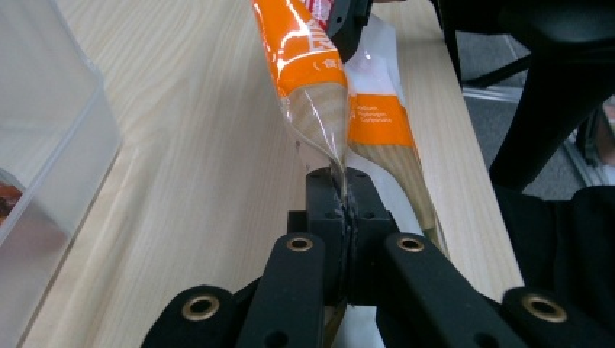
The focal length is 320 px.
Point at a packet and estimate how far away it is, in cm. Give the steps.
Position in the image: (306, 67)
Opposite edges: (281, 103), (346, 84)
Apparent size = √((346 - 281)² + (103 - 84)²) = 68 px
Actual size ≈ 2.5 cm
Depth = focal length × actual size / apparent size = 320 × 2.5 / 68 = 11.8 cm
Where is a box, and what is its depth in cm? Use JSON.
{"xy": [68, 148], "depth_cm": 15.0}
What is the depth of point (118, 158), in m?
0.21
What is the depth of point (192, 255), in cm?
17.2
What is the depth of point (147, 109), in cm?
23.6
